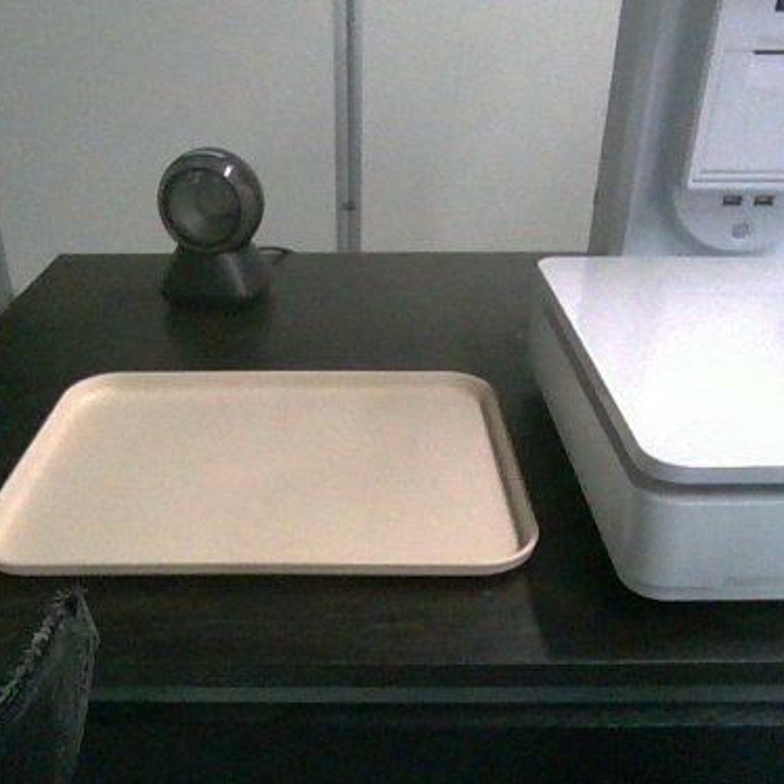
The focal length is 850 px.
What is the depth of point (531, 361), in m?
0.608
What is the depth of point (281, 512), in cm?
47.9
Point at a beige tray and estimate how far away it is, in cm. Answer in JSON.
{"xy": [156, 472], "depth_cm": 51.9}
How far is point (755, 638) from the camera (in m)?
0.386
